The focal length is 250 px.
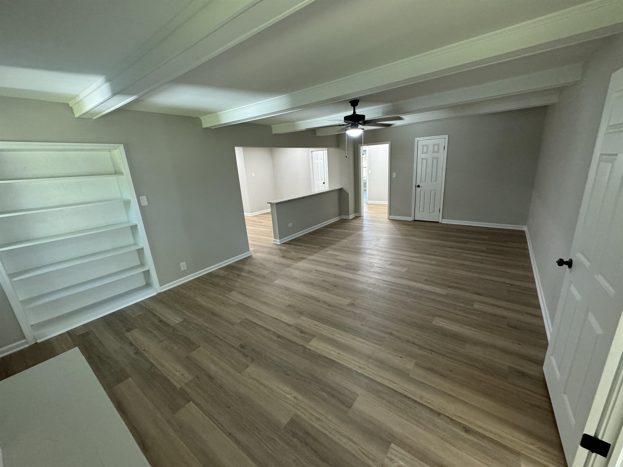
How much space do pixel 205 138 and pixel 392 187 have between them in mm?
4722

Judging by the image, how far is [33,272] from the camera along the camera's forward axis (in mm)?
2520

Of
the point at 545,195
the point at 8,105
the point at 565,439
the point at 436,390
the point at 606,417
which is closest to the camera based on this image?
the point at 606,417

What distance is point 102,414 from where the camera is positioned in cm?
91

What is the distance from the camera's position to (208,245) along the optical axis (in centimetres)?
401

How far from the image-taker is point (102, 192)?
3.04 meters

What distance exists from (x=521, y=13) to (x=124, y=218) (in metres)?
4.24

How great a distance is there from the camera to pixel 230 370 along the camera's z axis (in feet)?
6.84

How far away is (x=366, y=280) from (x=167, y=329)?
2.49 metres

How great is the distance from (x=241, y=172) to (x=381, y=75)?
6.38 meters

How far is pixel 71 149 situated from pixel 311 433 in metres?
3.49

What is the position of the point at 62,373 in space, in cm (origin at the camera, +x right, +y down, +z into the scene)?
(-111, 62, 111)

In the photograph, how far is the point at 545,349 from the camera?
209 centimetres

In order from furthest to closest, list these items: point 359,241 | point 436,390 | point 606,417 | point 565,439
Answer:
1. point 359,241
2. point 436,390
3. point 565,439
4. point 606,417

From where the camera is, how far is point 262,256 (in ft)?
15.1

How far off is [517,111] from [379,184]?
436 cm

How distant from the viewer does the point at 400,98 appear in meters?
3.28

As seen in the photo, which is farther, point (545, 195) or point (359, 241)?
point (359, 241)

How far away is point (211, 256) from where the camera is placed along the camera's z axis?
13.4 feet

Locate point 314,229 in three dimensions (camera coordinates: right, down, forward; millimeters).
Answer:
(62, -107, 6105)

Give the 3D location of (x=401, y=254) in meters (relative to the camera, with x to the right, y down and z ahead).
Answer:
(1.57, 0.36, 4.32)

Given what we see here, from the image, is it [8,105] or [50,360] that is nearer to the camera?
[50,360]

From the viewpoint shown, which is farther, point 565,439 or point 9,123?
point 9,123
